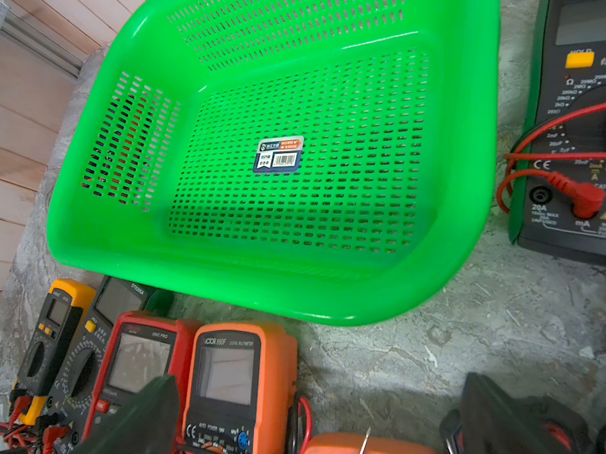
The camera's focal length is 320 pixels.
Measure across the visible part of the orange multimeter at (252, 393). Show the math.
True span ≈ 7.9 cm
Endpoints: (188, 384), (294, 399)
Span in the image = √((294 - 188)² + (399 - 384)²) = 107 px
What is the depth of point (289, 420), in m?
0.212
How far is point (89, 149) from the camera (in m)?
0.320
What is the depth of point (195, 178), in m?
0.360
